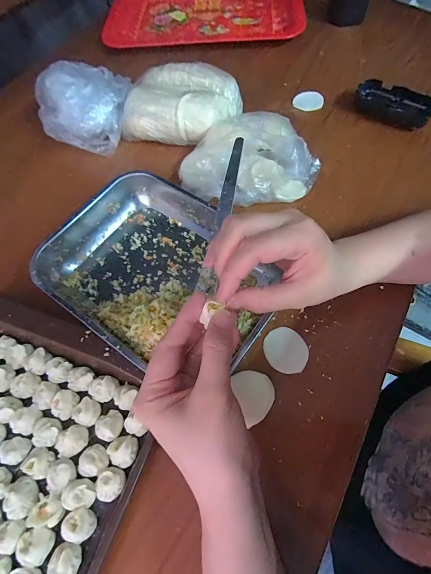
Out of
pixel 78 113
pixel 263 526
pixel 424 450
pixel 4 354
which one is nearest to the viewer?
pixel 263 526

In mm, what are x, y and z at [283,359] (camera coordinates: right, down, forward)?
(70, 75, 311)

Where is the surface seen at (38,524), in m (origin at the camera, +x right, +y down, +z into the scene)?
(-0.142, 0.192, 0.250)

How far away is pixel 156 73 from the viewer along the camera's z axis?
18.64 inches

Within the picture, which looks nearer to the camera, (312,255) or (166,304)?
(312,255)

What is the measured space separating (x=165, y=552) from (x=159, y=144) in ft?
1.596

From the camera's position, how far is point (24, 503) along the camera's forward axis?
0.261m

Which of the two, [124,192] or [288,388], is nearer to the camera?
[288,388]

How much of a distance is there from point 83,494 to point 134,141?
0.457 meters

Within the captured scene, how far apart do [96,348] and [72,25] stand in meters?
0.790

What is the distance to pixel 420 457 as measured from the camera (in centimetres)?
24.9

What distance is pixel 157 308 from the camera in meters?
0.298

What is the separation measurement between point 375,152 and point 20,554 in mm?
595

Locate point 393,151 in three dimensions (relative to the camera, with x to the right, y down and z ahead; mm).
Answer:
(262, -198, 449)

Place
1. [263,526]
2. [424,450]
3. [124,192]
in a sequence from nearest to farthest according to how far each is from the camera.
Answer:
1. [263,526]
2. [424,450]
3. [124,192]

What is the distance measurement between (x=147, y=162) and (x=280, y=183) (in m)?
0.212

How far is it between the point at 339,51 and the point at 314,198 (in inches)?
13.92

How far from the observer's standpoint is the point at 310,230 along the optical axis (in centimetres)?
21.8

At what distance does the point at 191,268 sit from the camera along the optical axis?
1.213 feet

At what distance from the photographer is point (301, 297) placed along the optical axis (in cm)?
23.6

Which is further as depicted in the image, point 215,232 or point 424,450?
point 215,232

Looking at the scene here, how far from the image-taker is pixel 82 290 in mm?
371

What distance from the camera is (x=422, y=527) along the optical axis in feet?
0.680
